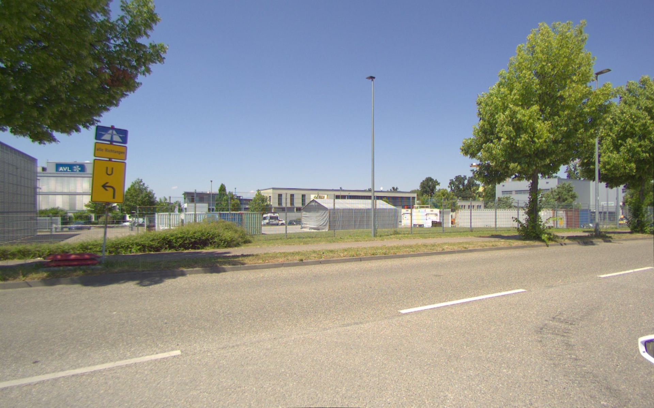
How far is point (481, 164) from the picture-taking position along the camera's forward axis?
16503 mm

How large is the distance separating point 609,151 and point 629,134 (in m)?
1.63

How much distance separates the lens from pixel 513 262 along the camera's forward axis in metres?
8.85

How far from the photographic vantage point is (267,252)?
8.84 m

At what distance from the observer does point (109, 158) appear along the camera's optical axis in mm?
7242

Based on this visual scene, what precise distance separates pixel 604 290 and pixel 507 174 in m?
11.3

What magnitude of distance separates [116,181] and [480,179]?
15.3m

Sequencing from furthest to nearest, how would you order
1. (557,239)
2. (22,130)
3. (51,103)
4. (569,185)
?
1. (569,185)
2. (557,239)
3. (22,130)
4. (51,103)

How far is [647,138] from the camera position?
722 inches

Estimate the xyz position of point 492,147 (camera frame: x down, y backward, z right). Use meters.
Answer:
(-2.32, -13.70, 6.66)

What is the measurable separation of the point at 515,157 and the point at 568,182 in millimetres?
67138

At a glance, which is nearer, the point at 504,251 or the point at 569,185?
the point at 504,251

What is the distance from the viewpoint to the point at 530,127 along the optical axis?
13572mm

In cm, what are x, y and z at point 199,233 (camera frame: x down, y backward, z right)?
(90, -1147, -445)

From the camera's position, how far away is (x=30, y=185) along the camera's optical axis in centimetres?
3961

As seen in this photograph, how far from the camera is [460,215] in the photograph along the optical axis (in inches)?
1716

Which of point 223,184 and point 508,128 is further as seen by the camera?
point 223,184

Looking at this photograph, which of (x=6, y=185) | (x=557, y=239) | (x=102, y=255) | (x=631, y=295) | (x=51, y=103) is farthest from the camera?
(x=6, y=185)

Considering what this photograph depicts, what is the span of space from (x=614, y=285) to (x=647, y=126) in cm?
1739

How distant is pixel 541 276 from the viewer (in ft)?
23.6

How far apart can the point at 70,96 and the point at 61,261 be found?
3.16m

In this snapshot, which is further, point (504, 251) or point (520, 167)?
point (520, 167)

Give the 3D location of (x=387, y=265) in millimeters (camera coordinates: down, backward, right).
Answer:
(1370, -8172, 1401)
